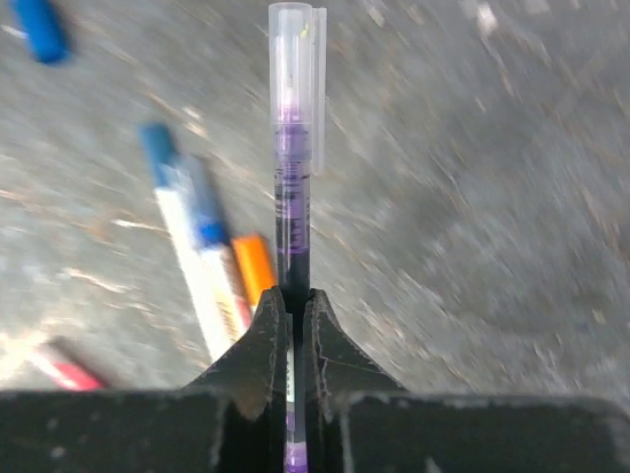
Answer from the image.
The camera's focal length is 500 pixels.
What's the camera's distance to the spot at pixel (557, 382)?

roughly 200mm

Of the spot at pixel (600, 305) and the purple pen @ (290, 196), which has the smaller depth?

the purple pen @ (290, 196)

I want to know how far the spot at pixel (259, 322) is from the purple pen @ (290, 196).

roughly 34mm

Depth of the spot at pixel (533, 98) from the viewer?

roughly 190mm

Could you check which is nearer to the camera, the spot at pixel (259, 322) or the spot at pixel (503, 117)?

the spot at pixel (259, 322)

Is the spot at pixel (13, 339) less than 100mm out from the lens? Yes or no?

no

need distance the spot at pixel (600, 305) to the spot at pixel (557, 382)

roughly 35mm

What's the as-the-crow-flies distance from the spot at pixel (545, 387) to the spot at pixel (503, 117)?

roughly 109mm

